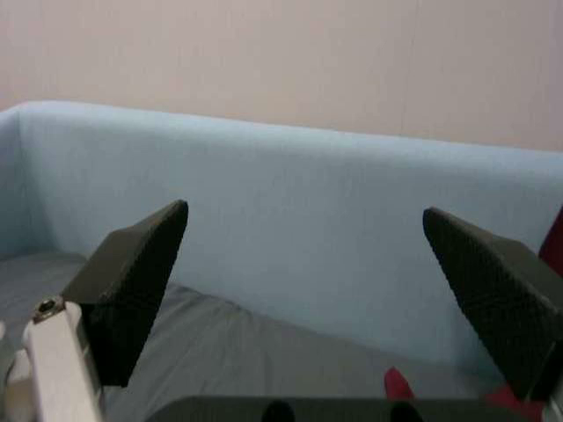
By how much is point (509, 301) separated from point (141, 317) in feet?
0.354

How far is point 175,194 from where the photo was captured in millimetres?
759

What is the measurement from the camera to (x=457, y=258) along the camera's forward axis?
0.337 ft

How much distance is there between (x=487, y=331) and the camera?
0.089 meters

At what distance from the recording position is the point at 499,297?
0.084 m

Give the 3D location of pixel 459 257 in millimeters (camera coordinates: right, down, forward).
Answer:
(65, 12, 102)

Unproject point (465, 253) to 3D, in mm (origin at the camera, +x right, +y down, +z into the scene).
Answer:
(65, 11, 99)

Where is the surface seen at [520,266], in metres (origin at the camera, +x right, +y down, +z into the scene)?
(0.071, 0.012, 0.083)

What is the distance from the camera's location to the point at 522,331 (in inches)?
3.02

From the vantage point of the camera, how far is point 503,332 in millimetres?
83

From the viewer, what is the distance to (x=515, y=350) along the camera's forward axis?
79 mm

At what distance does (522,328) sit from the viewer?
0.077 m

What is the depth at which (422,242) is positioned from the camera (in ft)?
2.046
